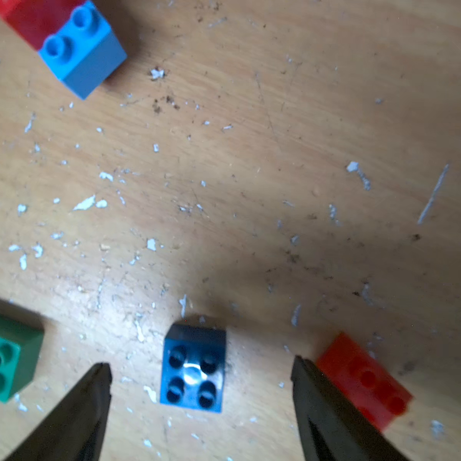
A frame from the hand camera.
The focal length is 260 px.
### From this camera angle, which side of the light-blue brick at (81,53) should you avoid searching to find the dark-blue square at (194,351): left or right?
Left

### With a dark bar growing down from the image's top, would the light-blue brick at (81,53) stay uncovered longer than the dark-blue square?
No

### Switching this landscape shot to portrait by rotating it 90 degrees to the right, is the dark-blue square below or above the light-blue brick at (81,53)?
Below

